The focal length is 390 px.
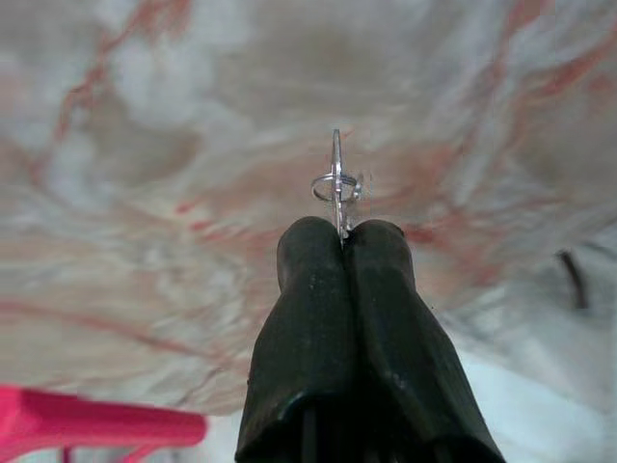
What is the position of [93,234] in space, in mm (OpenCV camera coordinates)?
(-149, 2, 265)

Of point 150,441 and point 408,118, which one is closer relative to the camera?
point 408,118

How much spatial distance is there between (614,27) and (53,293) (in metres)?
0.458

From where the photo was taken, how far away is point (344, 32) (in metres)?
0.214

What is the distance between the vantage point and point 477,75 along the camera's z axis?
26.8 centimetres

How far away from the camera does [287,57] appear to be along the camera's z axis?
0.705 ft

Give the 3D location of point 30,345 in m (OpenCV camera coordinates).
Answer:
(-0.244, 0.098, 0.335)

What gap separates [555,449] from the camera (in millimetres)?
752

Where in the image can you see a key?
(336,183)

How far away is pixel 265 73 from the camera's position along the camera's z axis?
0.715 feet

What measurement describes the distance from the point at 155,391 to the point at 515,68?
1.673 ft

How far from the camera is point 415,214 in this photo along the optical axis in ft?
1.230

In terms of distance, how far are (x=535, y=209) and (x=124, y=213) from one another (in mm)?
434

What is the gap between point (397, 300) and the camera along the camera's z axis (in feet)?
0.210

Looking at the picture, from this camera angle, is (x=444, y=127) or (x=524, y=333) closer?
(x=444, y=127)

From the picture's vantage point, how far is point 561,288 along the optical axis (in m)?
0.812

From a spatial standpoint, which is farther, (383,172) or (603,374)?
(603,374)

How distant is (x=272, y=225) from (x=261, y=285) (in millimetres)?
87
